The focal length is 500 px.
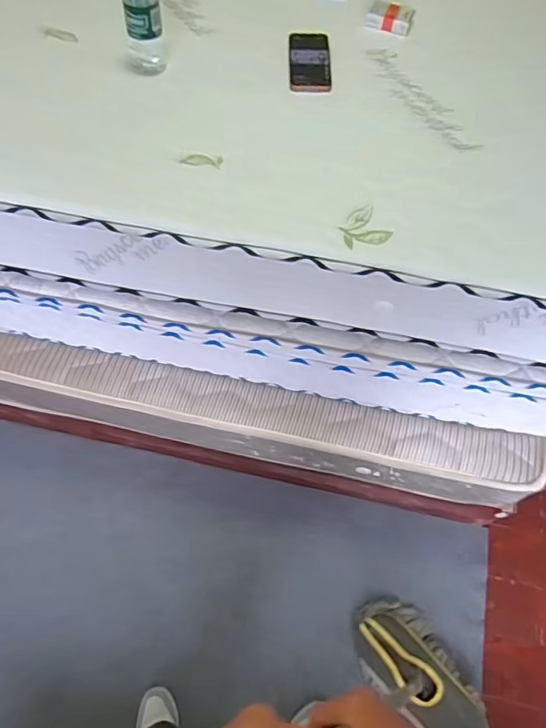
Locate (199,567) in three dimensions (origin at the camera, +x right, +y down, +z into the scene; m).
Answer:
(-0.205, 0.569, 1.369)

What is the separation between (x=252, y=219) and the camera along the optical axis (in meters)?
0.806

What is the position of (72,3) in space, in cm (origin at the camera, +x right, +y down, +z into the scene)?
(-40.0, -71.7, 103.4)

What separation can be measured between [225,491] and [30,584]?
56.7 centimetres

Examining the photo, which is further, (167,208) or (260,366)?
(260,366)

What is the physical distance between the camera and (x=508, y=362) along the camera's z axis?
0.921 m

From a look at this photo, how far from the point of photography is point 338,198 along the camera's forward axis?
815mm

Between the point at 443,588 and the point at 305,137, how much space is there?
1147mm

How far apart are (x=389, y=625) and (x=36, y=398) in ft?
3.524

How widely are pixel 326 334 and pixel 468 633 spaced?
91.1cm

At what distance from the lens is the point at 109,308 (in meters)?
0.988

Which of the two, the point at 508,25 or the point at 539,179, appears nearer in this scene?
the point at 539,179

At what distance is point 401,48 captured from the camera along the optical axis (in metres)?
0.984

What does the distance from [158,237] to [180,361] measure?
395 mm

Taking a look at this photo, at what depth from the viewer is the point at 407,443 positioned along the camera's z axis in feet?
3.572

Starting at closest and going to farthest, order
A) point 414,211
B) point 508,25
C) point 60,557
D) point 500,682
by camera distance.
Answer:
point 414,211, point 508,25, point 500,682, point 60,557

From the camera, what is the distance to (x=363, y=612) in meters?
1.241

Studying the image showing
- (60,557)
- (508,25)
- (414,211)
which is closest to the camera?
(414,211)

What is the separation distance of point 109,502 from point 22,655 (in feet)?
1.382

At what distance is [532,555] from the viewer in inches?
53.23

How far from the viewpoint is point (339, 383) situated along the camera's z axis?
110.2 cm

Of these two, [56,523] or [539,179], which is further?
[56,523]

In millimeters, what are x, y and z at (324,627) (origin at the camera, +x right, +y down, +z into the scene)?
(139, 706, 1305)
